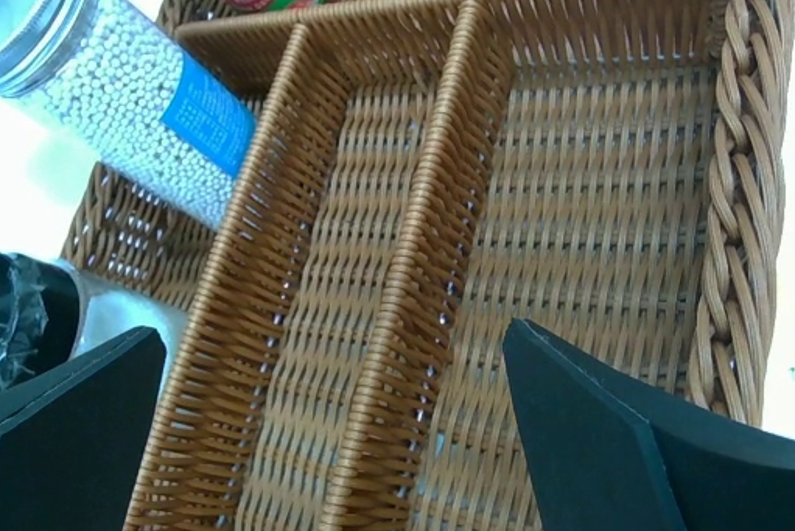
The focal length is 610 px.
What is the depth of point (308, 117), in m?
0.290
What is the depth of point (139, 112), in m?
0.231
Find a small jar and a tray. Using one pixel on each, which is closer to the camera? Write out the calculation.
Small jar: pixel (44, 35), depth ~ 19.8 cm
Tray: pixel (528, 126), depth ~ 26.0 cm
Comparison: 19.8 < 26.0
Closer: small jar
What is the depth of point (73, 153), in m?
0.449
